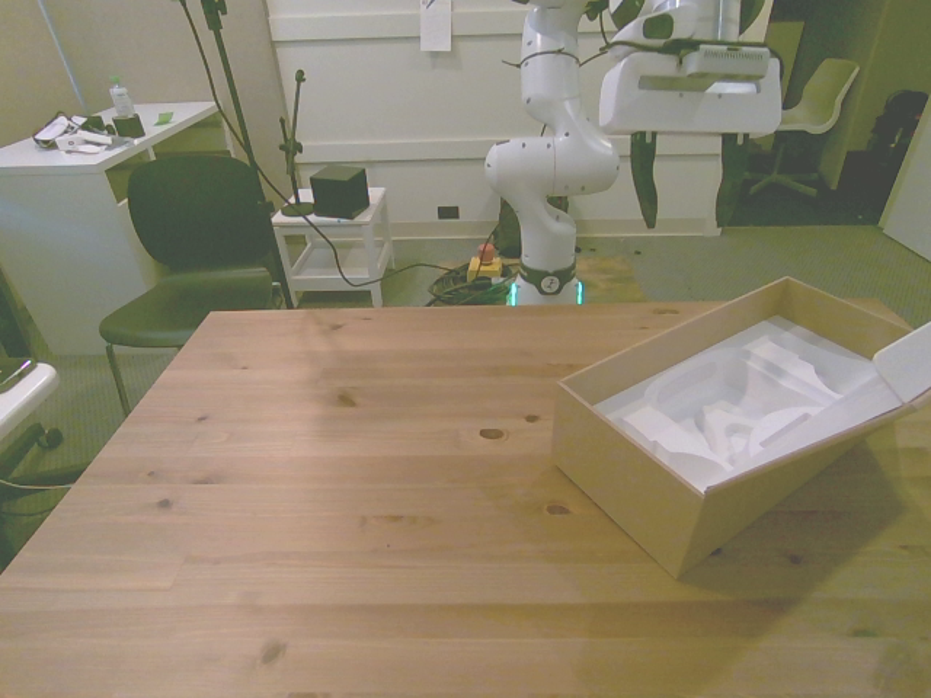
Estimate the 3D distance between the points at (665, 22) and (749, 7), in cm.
17.2
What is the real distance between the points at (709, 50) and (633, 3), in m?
0.114
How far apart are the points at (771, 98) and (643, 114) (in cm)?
14.7
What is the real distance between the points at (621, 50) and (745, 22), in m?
0.199
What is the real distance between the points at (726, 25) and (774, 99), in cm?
10.3
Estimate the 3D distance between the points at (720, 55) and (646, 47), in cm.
8.2
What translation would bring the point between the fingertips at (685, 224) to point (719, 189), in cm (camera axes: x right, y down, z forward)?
3.8, -3.9, 0.1
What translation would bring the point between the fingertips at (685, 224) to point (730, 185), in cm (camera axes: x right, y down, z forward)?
4.6, -4.1, -1.1
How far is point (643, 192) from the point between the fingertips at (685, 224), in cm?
6.4
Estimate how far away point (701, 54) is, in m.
0.580
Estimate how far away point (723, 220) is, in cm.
63.8
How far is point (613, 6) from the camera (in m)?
0.671
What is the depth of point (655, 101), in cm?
59.3
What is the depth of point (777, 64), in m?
0.608
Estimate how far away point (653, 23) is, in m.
0.564
